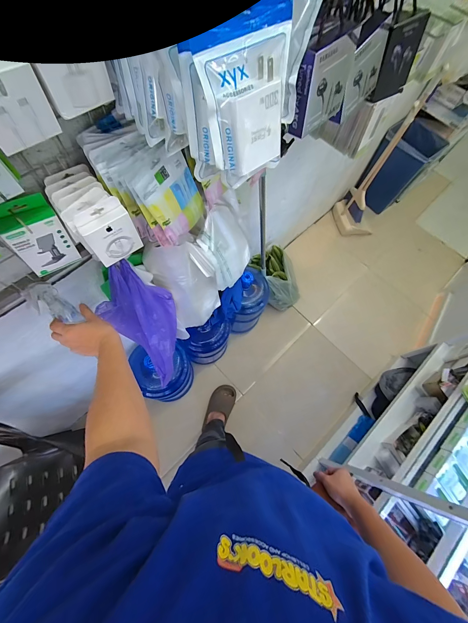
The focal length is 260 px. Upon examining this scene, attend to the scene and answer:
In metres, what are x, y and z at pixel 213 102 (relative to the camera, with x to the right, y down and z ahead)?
(-0.018, -0.176, 0.221)

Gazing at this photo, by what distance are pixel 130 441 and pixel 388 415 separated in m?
1.122

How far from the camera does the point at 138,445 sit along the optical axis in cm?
35.9

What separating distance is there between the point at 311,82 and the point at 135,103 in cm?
21.0

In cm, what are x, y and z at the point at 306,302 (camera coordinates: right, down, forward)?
(48.7, -5.9, 175.5)

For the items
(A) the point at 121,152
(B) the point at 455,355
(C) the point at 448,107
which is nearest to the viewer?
(A) the point at 121,152

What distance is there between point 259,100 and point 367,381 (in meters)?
1.544

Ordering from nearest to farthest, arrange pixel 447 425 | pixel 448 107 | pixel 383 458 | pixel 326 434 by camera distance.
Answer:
pixel 447 425 < pixel 383 458 < pixel 326 434 < pixel 448 107

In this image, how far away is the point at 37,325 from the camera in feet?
2.128

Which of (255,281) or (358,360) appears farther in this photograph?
(358,360)

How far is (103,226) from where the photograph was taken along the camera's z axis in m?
0.393

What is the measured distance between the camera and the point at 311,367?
1.493 metres

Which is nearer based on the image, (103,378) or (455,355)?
(103,378)

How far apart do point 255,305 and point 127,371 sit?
2.827 feet

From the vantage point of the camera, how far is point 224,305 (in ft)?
3.555

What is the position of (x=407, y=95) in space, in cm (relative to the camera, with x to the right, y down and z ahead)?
(91.0, -113.9, 137.7)

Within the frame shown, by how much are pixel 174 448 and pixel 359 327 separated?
1291 mm

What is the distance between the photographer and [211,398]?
1.390 m

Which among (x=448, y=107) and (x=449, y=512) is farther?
(x=448, y=107)

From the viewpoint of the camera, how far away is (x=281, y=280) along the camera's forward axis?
1407 mm

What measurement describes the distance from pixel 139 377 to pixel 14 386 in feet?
1.319

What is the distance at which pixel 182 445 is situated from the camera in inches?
50.24

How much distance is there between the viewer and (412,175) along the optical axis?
160.3 centimetres
